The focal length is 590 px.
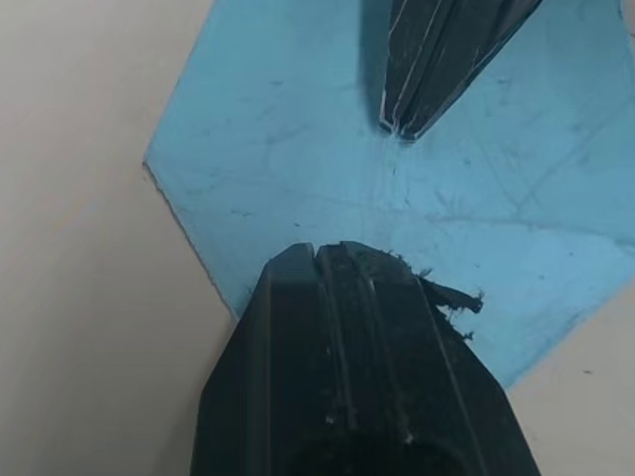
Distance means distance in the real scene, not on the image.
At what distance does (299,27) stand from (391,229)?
5.0 centimetres

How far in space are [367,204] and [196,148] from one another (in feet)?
0.112

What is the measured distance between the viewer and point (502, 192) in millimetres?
112

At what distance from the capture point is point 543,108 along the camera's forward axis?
0.403ft

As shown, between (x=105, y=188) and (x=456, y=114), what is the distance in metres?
0.071

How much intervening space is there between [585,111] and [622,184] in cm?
1.8

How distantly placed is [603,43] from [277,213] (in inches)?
3.47

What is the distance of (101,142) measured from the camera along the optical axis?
0.110m

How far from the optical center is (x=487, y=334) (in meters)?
0.100

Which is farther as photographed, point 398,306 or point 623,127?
point 623,127

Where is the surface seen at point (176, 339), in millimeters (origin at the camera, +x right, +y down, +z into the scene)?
(-23, 17, 97)

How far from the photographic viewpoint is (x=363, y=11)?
0.127 metres

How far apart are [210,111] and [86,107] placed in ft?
0.084

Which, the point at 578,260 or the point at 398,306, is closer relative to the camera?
the point at 398,306

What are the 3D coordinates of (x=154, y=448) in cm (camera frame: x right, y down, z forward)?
(-2.5, 3.3, 9.0)

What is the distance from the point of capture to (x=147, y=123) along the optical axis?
0.368 ft

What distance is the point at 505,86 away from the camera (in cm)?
12.4

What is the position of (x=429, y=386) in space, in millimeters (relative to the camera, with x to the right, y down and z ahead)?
(12, 16, 63)

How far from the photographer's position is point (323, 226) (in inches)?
4.10

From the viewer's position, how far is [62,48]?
0.393 ft

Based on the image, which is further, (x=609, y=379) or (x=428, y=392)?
(x=609, y=379)
